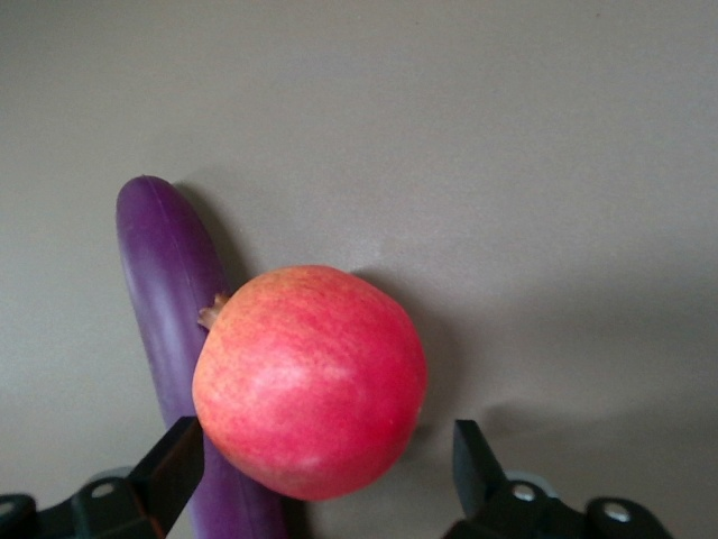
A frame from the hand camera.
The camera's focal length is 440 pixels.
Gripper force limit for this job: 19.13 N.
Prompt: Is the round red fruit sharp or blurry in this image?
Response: Sharp

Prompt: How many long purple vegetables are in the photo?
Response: Just one

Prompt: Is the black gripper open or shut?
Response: Open

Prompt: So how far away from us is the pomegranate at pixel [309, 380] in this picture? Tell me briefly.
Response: The camera is separated from the pomegranate at pixel [309, 380] by 12.0 centimeters.

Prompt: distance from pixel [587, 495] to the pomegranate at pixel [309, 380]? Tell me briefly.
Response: The direct distance between pixel [587, 495] and the pomegranate at pixel [309, 380] works out to 11.9 centimeters.

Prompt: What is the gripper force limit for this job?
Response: 19.13 N

